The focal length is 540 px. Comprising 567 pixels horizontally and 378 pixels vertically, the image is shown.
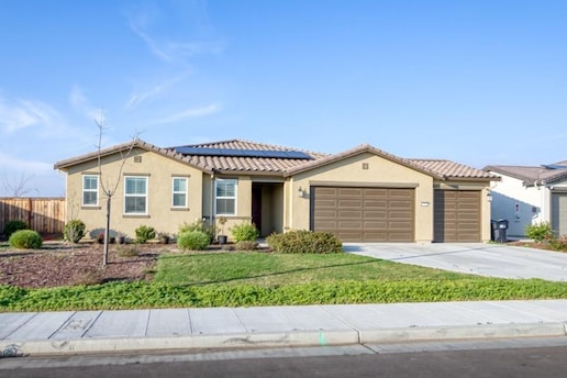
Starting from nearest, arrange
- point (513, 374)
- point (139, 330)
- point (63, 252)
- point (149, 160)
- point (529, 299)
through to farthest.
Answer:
point (513, 374), point (139, 330), point (529, 299), point (63, 252), point (149, 160)

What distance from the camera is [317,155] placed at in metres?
28.4

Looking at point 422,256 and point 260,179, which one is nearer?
point 422,256

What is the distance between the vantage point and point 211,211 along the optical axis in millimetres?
21970

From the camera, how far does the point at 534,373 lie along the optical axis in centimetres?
641

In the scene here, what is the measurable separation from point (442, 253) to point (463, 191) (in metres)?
6.15

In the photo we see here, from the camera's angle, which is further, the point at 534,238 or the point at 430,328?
the point at 534,238

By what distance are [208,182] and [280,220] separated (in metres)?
3.61

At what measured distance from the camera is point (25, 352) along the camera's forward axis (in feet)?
22.9

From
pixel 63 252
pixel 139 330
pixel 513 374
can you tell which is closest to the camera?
pixel 513 374

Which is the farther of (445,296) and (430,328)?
(445,296)

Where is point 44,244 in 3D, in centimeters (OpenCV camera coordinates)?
(-849, 197, 1923)

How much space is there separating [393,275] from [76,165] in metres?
13.3

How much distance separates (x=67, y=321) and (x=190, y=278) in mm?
3984

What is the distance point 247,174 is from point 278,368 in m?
16.2

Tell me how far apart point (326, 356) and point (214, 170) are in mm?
15276

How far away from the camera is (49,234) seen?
970 inches

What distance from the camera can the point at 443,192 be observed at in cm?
2406

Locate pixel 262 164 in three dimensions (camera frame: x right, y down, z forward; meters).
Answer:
(-0.93, -1.07, 23.49)

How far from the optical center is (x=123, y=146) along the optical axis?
68.3 feet

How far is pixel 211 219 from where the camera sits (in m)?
21.9

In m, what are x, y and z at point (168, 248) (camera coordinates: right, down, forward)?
(-3.92, 2.04, 18.48)

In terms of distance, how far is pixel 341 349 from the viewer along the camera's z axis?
741 centimetres
